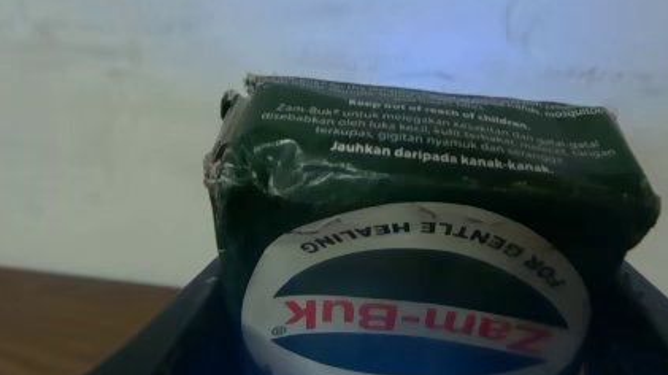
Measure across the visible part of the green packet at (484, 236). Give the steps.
True span ≈ 5.9 cm
Edges: (216, 236), (643, 236)
Span in the image = 643 - 216 = 427 px
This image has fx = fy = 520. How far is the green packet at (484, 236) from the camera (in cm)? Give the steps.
Distance from the camera = focal length × true span / span in the image = 520 × 5.9 / 427 = 7.2 cm
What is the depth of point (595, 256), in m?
0.071
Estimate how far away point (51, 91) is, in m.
0.234
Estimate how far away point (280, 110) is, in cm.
7.4
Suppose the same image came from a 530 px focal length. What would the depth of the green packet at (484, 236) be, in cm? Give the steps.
Distance from the camera = focal length × true span / span in the image = 530 × 5.9 / 427 = 7.3 cm
